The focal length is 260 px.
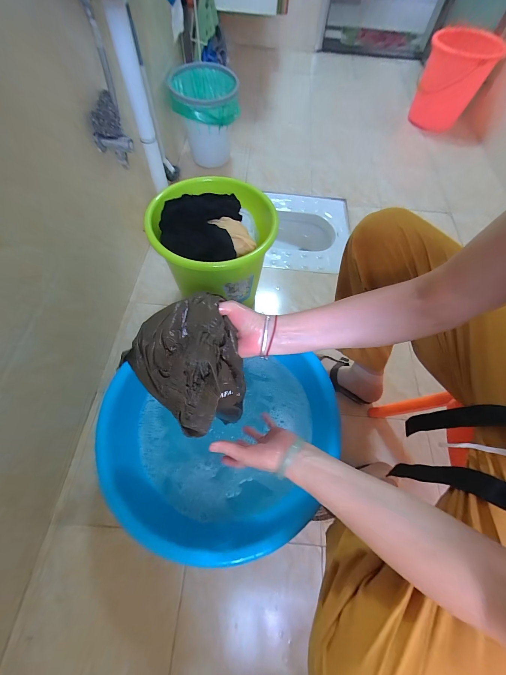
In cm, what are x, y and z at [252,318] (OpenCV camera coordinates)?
(-0.1, -2.7, 37.3)

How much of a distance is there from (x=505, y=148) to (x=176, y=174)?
1572 millimetres

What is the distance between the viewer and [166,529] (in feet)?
1.559

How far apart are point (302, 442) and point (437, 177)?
162.9 centimetres

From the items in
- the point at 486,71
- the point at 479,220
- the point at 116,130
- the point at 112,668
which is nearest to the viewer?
the point at 112,668

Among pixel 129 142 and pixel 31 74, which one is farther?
pixel 129 142

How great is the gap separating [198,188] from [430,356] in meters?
0.679

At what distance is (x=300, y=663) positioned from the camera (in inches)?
19.94

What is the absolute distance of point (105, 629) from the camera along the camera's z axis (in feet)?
1.715

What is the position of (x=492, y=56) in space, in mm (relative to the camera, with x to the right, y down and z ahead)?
(1089, -1277, 1196)

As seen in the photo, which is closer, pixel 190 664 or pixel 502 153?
pixel 190 664

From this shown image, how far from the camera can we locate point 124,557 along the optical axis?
578 millimetres

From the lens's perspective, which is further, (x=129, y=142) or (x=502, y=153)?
(x=502, y=153)

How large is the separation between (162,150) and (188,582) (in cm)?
124.5

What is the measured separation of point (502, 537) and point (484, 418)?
0.141 meters

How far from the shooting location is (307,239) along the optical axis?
3.820 ft

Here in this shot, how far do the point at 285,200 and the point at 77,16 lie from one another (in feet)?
2.637

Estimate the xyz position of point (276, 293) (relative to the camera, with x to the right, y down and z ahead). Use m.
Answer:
(0.080, -0.152, 0.916)

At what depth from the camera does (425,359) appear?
47.8 cm

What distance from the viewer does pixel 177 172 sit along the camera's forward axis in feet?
3.389

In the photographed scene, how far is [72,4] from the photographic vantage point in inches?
18.57

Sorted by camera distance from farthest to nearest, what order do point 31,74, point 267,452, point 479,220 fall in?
point 479,220, point 31,74, point 267,452

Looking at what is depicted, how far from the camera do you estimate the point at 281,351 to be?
14.99 inches
